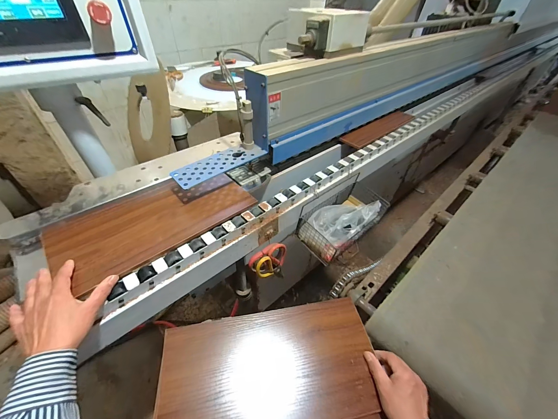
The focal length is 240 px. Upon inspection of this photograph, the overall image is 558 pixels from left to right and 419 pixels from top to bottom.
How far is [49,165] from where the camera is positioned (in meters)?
1.53

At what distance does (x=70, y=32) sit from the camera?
0.45 metres

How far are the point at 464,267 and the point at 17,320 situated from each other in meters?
1.03

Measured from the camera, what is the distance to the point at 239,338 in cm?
44.8

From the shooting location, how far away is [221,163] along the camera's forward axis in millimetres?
570

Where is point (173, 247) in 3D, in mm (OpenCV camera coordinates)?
(-204, 73, 461)

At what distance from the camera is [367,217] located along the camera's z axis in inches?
24.66

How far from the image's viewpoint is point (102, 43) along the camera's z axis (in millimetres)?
482

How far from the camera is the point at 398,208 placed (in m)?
1.99

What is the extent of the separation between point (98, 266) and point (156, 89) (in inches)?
32.56

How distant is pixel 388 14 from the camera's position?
1.40m

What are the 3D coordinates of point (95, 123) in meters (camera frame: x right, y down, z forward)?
(-1.321, -0.623, 1.722)

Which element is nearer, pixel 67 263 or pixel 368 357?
pixel 67 263

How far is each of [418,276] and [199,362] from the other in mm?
611

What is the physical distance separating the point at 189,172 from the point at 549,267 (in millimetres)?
1146

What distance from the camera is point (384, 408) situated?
389 millimetres

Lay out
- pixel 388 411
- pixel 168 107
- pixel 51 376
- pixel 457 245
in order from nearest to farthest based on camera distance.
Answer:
pixel 51 376, pixel 388 411, pixel 457 245, pixel 168 107

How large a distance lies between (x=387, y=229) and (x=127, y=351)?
179.2 cm

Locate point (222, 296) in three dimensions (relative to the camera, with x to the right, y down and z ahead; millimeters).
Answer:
(-325, 504, 1381)

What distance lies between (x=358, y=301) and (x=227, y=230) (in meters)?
0.44

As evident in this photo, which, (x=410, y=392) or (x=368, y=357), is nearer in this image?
(x=410, y=392)

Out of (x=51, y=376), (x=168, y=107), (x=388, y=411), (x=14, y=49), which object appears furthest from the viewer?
(x=168, y=107)

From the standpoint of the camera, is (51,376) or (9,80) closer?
(51,376)
